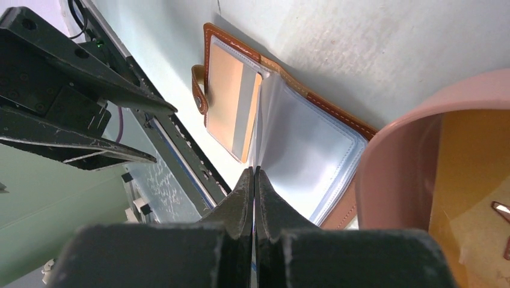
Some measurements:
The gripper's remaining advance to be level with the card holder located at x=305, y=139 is 2.2cm.
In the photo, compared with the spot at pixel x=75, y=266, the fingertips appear higher.
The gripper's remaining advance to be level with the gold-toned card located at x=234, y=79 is 7.1cm.
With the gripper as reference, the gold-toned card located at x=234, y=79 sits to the left.
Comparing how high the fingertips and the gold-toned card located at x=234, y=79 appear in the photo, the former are lower.
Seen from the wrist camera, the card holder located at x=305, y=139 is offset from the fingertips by 3.1cm to the right.
